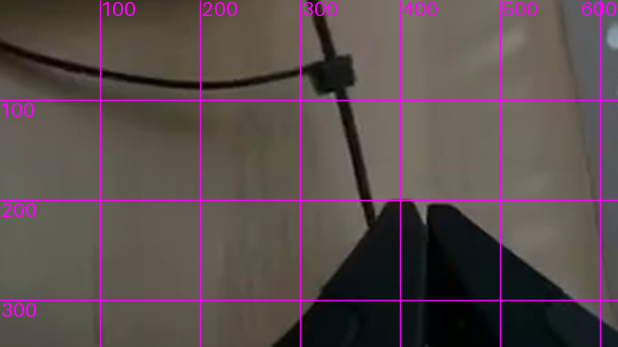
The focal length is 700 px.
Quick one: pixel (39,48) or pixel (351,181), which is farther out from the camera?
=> pixel (351,181)
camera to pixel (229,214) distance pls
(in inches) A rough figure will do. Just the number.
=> 5
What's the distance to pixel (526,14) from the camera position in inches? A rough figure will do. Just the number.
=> 7
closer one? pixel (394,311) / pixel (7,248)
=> pixel (394,311)
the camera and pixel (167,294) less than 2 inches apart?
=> no
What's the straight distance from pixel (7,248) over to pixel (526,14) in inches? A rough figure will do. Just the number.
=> 5
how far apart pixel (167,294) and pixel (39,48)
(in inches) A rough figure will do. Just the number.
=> 2
